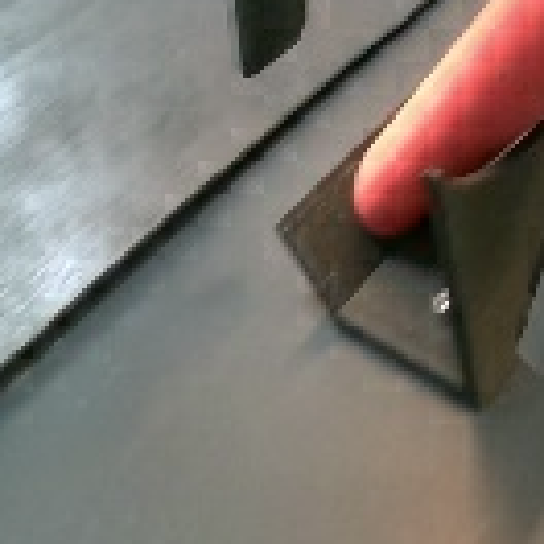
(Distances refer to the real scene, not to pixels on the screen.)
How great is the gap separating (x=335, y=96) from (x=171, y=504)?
0.852ft

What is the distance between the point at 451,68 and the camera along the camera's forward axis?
22.0cm

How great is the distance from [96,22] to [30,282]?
5.31 inches

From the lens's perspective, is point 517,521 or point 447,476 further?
point 447,476

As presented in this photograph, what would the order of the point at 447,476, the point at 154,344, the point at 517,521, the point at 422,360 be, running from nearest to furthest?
1. the point at 517,521
2. the point at 447,476
3. the point at 422,360
4. the point at 154,344

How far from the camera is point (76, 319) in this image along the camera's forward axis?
1.242 ft

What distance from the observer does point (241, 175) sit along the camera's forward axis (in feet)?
1.38

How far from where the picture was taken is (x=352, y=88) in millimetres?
443

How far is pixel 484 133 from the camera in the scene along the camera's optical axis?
0.21 m

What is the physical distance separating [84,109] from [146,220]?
65 millimetres

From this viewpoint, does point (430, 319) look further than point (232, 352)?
No

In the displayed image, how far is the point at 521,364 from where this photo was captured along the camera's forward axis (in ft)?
0.76

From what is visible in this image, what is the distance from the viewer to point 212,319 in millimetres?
329

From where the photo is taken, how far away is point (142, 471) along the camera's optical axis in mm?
276

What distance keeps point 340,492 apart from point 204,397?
0.09 meters

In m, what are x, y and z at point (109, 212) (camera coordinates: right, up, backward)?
(-0.093, 0.026, -0.390)

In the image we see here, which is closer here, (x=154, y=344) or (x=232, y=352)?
(x=232, y=352)

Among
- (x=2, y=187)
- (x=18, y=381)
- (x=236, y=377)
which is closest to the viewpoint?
(x=236, y=377)

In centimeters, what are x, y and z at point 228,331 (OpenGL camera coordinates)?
(-2.0, -2.2, -31.6)

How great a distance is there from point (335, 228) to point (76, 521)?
0.14 m

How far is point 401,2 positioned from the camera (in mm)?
480

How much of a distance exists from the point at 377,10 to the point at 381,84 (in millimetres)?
63

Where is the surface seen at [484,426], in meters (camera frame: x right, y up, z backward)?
(0.076, -0.041, -0.222)
